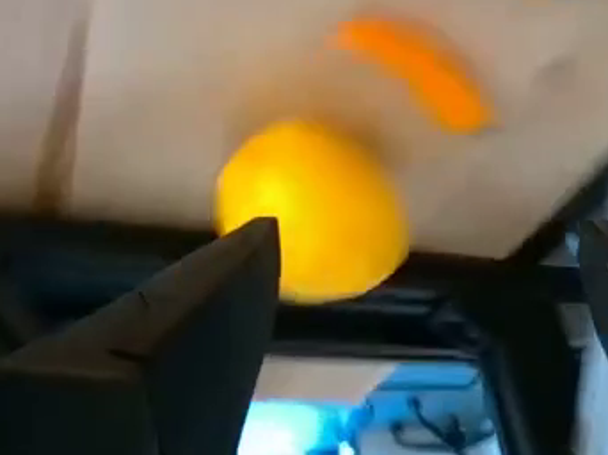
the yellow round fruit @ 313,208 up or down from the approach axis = down
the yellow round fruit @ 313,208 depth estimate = 0.18 m
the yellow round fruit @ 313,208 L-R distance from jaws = left 0.03 m
